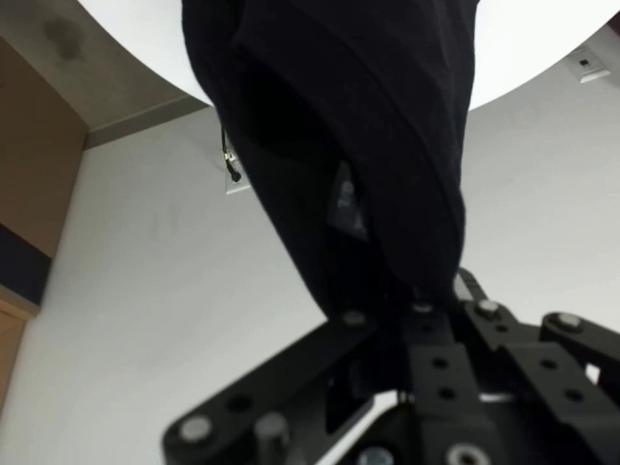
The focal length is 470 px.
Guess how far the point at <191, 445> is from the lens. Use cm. 8.3 cm.
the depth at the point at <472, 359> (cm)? 11.9 cm.
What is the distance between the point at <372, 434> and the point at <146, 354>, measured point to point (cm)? 110.1 cm.
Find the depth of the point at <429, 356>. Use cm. 10.0 cm.
